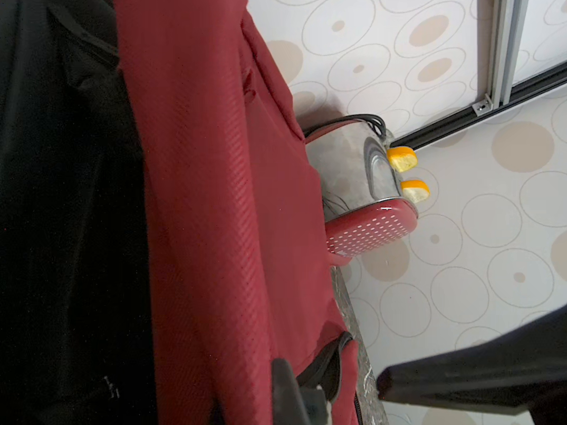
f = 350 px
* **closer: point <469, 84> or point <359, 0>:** point <359, 0>
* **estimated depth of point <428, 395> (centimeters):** 12.8
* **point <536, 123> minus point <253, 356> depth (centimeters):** 69.2
